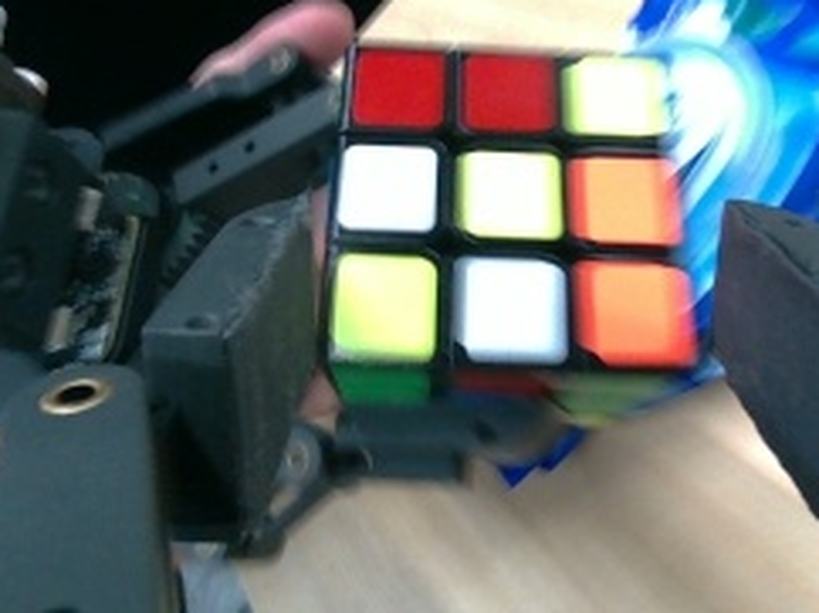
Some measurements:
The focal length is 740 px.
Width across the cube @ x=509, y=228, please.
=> 5.7 centimetres
